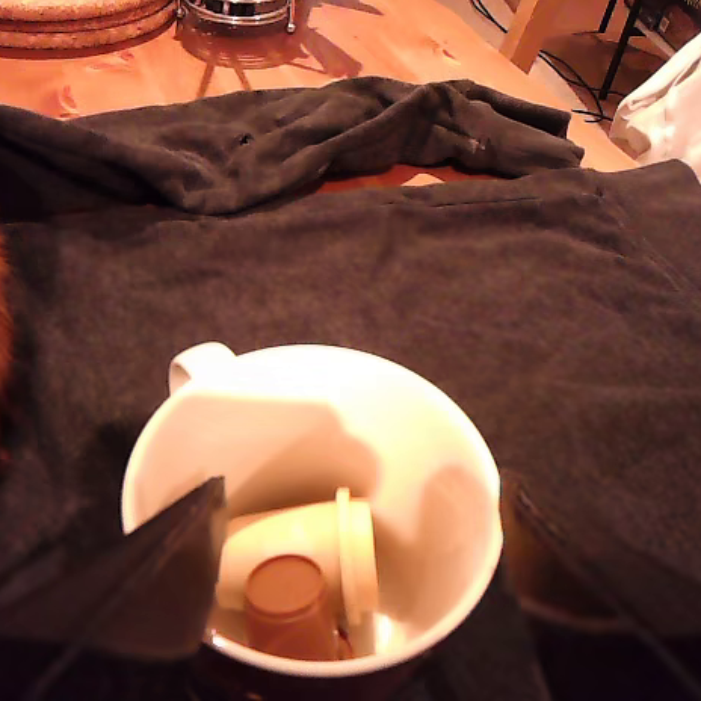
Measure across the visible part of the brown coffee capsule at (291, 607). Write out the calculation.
Physical size ≈ 2.0 cm
Endpoints: (245, 607), (330, 607)
Size in pixels = 330 − 245 = 85 px
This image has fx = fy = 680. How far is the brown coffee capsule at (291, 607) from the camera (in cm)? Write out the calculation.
Depth = focal length × physical size ÷ size in pixels = 680 × 2.0 ÷ 85 = 16.0 cm
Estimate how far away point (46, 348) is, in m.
0.27
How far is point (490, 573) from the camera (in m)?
0.14
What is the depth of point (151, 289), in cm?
29.6
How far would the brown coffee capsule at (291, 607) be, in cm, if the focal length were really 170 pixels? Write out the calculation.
Depth = focal length × physical size ÷ size in pixels = 170 × 2.0 ÷ 85 = 4.0 cm
